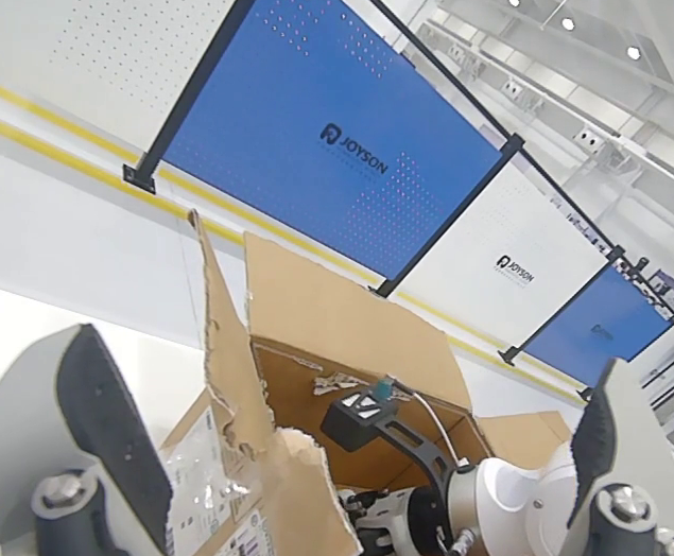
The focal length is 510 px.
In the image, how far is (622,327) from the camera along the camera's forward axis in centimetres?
385.7

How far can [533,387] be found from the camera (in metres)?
3.661

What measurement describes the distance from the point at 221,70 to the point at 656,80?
8.011 m

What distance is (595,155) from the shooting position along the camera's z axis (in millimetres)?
7548

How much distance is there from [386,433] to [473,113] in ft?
8.364

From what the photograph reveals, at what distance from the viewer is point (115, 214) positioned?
1903mm

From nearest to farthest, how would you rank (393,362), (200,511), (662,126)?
(200,511), (393,362), (662,126)

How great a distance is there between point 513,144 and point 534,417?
229.2 centimetres

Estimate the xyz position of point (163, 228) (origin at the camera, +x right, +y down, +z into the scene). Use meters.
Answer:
(-0.682, -0.194, 2.055)

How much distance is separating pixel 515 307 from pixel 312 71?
2084 millimetres

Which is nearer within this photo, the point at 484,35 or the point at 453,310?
the point at 453,310

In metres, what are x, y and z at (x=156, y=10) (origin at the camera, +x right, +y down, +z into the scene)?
(-0.641, -0.947, 1.902)

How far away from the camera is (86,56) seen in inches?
76.23

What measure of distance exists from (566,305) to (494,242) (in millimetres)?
961

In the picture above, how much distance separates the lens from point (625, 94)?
7904mm

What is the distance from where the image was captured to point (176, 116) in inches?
83.44

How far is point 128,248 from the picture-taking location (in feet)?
5.918

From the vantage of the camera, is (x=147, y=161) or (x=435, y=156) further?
(x=435, y=156)

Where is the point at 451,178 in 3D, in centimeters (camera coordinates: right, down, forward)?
(58.8, -50.4, 264.5)

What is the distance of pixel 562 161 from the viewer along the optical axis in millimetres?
7773

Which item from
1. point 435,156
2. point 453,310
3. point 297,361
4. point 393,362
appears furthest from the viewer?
point 453,310

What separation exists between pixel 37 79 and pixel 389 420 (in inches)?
83.44

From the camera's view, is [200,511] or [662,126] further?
[662,126]
